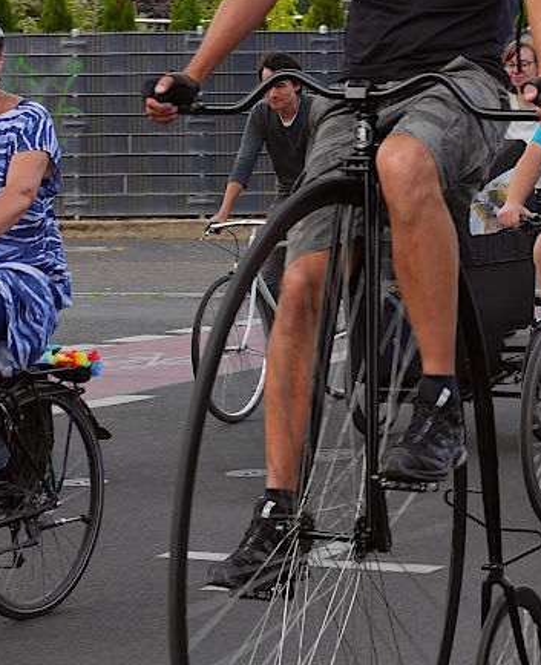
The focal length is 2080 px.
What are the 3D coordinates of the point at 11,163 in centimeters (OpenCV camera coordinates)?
(-80, -52, 644)

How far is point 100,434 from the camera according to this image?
678 centimetres

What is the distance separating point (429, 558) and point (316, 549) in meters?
0.39

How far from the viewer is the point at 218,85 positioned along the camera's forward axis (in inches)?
1001

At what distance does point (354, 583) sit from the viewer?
13.5ft

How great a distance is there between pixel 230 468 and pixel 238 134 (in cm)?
2106

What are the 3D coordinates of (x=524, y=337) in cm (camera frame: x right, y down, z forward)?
(117, 3, 957)

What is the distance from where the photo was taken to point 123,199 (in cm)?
2593

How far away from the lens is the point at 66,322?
16247mm

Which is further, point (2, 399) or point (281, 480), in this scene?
point (2, 399)

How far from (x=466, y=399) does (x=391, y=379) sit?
30 centimetres

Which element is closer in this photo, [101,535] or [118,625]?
[118,625]

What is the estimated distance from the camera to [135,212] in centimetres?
2591

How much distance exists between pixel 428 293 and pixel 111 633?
256cm

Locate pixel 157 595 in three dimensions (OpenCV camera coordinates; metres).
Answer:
(-0.37, 0.86, 6.83)

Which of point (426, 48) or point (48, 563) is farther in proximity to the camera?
point (48, 563)

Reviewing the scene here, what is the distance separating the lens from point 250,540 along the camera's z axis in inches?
151

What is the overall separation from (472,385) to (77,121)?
71.7 ft

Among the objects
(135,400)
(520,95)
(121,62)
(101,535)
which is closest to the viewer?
(520,95)

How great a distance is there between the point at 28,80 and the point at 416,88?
22.4 m

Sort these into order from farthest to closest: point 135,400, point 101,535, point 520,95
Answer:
point 135,400 > point 101,535 > point 520,95

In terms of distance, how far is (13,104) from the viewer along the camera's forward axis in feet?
21.9

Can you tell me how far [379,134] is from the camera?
406 centimetres
